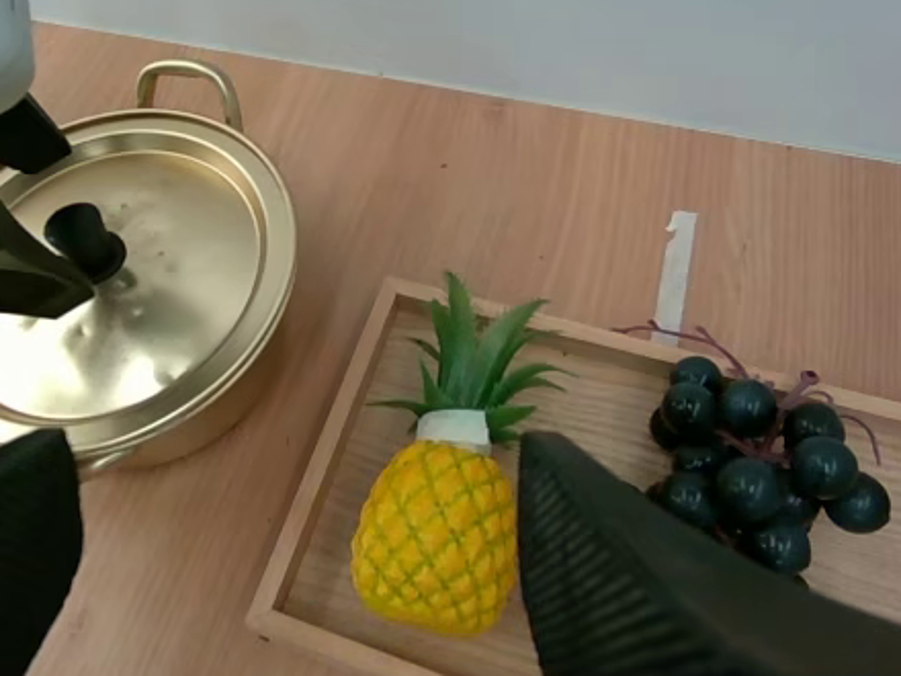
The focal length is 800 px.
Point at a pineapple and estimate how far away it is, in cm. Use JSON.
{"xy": [435, 535], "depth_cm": 26.7}
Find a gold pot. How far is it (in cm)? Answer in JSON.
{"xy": [134, 371], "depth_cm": 30.8}
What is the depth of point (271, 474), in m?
0.35
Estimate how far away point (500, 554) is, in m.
0.27
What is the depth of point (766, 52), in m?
0.39
